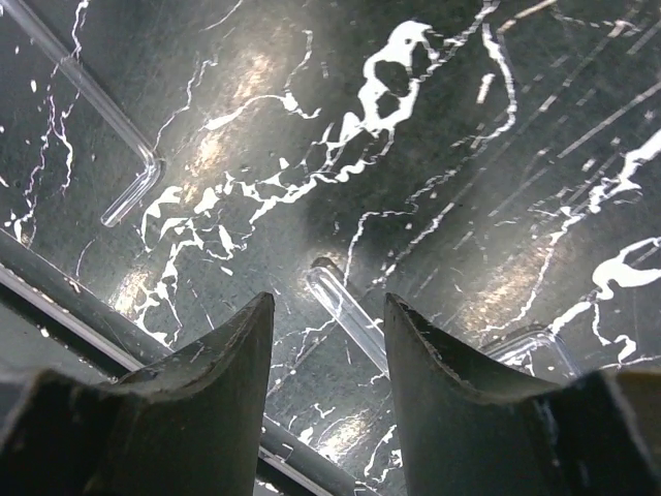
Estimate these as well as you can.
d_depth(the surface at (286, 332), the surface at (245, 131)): 34 millimetres.
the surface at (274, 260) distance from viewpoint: 196 millimetres.
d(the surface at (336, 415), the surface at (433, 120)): 161 millimetres.
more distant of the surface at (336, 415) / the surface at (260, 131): The surface at (336, 415).
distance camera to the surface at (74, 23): 170 millimetres.
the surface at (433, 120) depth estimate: 163 millimetres.
